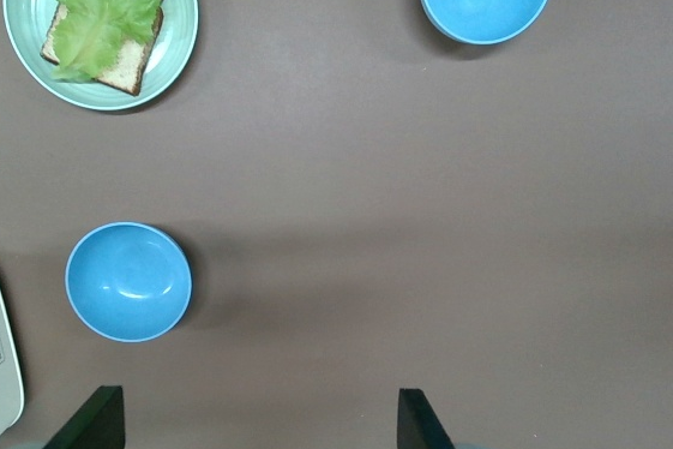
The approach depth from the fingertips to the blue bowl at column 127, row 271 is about 0.374 m.
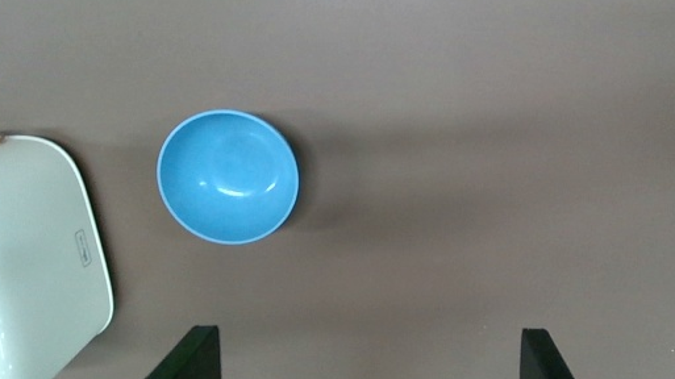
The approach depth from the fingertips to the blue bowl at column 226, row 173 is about 0.367 m.
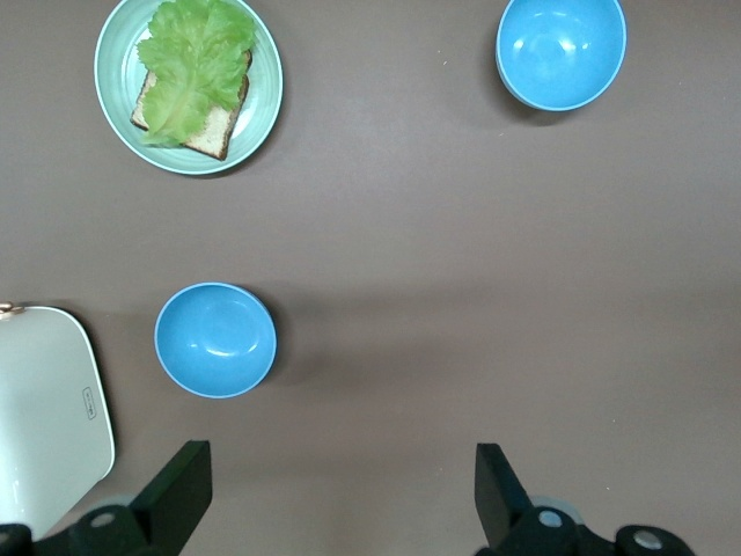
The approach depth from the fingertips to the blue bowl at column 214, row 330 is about 0.374 m.
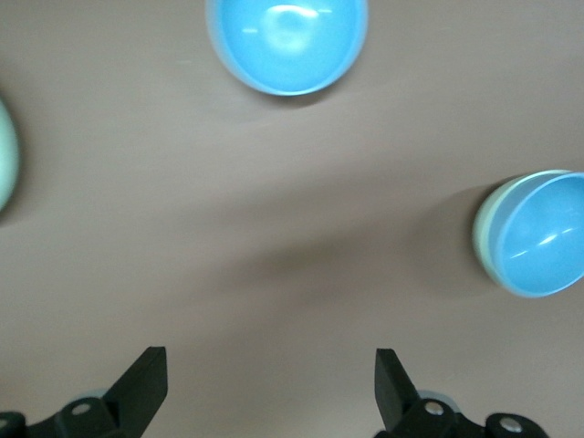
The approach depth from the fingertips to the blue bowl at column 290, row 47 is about 0.213 m.
